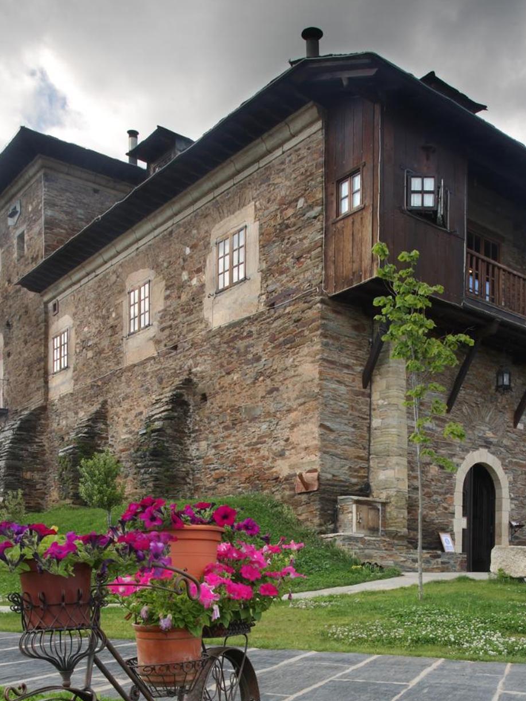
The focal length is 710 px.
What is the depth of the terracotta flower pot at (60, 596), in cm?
223.2
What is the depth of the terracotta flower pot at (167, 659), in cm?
275.2
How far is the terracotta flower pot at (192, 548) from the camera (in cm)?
282.4
